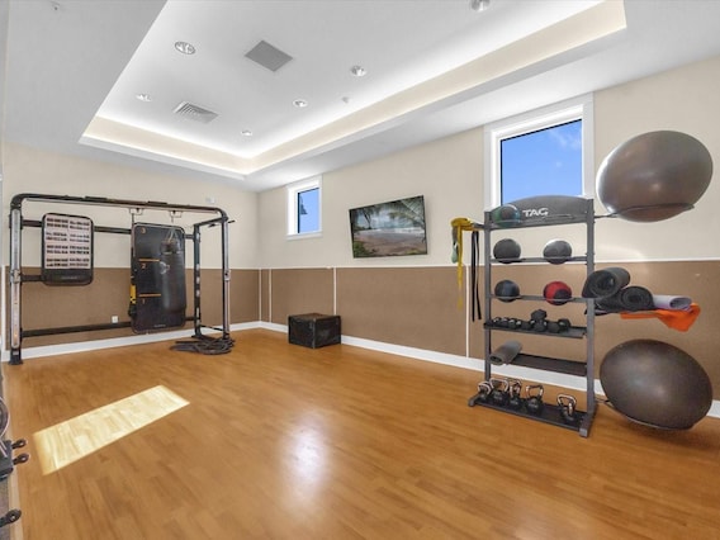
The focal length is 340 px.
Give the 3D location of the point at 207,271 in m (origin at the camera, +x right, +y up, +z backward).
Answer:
(-2.95, -0.04, -6.60)

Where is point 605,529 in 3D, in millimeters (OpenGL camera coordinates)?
(1128, -1193, -1553)

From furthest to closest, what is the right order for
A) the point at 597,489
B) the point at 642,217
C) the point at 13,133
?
the point at 13,133, the point at 642,217, the point at 597,489

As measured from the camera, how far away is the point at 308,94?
169 inches

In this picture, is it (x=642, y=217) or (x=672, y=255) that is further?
(x=672, y=255)

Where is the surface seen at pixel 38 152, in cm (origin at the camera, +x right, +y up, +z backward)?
(-458, 167, -490)

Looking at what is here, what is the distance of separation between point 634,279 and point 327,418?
3.05 meters

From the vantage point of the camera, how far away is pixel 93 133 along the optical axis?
4894 millimetres

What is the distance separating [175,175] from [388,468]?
6111mm

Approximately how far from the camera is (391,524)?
159 cm

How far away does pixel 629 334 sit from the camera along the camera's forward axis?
3107 mm

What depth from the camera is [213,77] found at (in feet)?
12.8

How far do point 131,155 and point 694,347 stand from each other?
7028 millimetres

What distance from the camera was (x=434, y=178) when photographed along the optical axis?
4.59 meters

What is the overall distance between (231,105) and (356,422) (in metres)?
4.25

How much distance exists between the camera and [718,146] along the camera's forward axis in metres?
2.77

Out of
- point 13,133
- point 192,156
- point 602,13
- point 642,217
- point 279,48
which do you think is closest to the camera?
point 642,217

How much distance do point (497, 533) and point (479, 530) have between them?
8 cm

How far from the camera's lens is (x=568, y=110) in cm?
353

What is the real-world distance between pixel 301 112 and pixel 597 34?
344 centimetres

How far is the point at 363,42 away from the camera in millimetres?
3258

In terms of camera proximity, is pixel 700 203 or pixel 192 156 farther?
pixel 192 156

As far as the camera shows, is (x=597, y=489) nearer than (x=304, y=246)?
Yes
